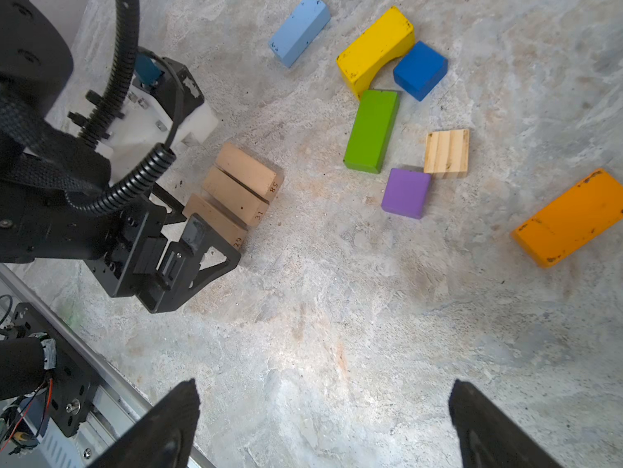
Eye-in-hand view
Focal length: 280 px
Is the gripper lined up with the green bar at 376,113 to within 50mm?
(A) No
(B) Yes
A
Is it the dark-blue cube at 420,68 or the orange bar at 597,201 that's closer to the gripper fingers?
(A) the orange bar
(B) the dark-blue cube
A
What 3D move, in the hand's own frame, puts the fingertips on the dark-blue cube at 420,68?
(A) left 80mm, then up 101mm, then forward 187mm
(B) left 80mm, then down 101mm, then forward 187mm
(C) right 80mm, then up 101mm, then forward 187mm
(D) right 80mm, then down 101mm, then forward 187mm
C
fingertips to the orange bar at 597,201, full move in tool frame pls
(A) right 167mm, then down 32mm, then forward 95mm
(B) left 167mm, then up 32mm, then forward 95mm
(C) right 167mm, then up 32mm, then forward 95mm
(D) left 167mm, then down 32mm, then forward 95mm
C
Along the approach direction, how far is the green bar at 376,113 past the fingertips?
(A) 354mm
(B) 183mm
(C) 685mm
B
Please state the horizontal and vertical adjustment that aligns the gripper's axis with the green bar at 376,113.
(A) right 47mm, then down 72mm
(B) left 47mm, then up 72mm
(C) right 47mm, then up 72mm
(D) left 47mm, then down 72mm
C
